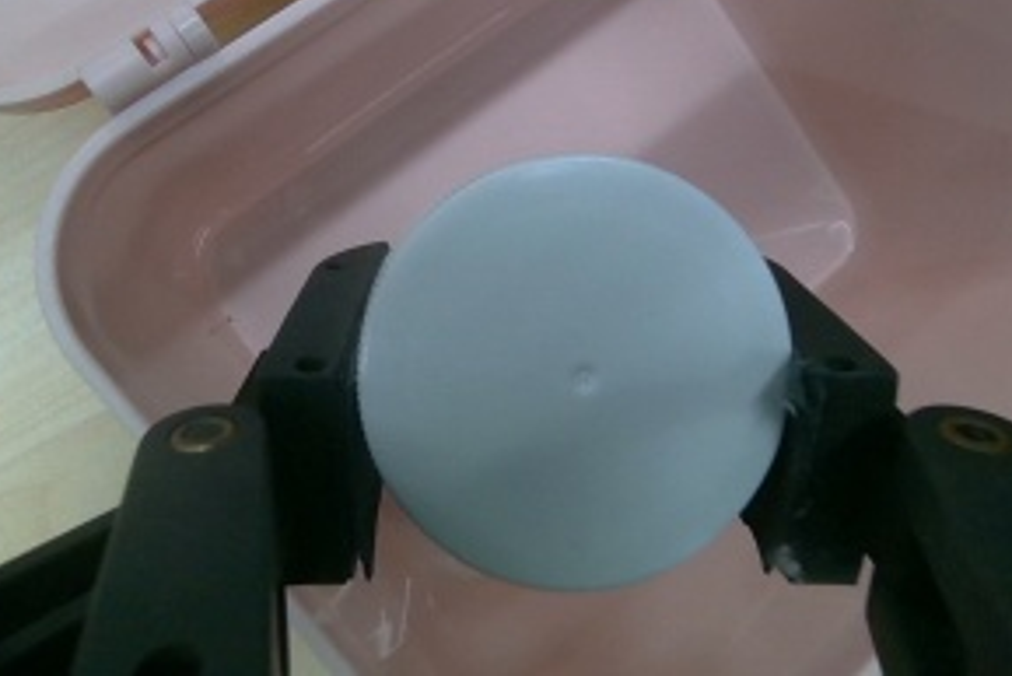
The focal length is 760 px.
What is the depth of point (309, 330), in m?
0.08
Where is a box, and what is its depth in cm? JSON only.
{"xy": [870, 26], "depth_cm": 22.8}
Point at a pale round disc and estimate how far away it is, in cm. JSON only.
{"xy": [576, 352], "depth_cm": 7.7}
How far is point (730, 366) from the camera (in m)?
0.08
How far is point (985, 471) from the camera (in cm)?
6.4
